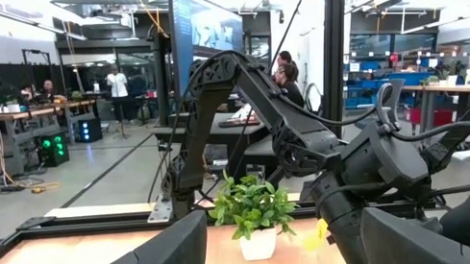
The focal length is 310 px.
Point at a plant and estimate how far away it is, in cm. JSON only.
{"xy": [254, 205], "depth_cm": 55.9}
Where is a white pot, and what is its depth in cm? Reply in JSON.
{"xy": [258, 247], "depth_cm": 58.7}
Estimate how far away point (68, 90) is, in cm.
525.6
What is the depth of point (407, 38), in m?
4.879
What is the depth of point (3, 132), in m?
4.193
